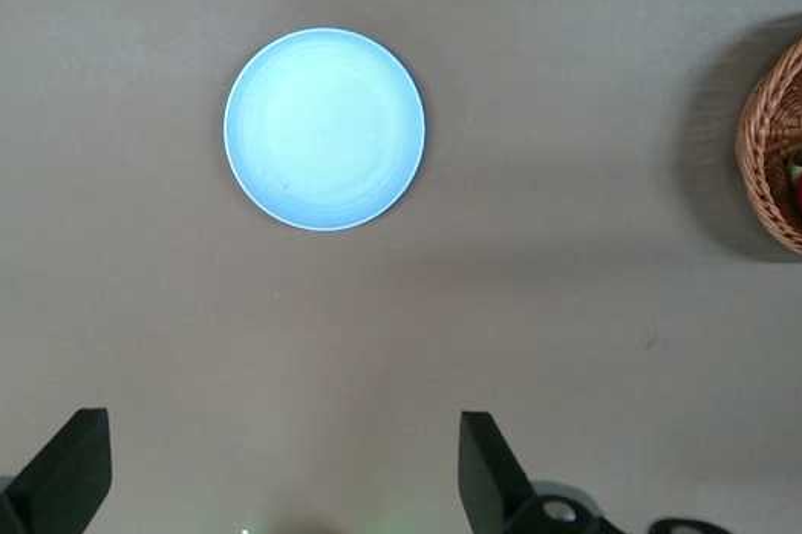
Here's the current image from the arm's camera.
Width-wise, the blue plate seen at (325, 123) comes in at 0.198 m.
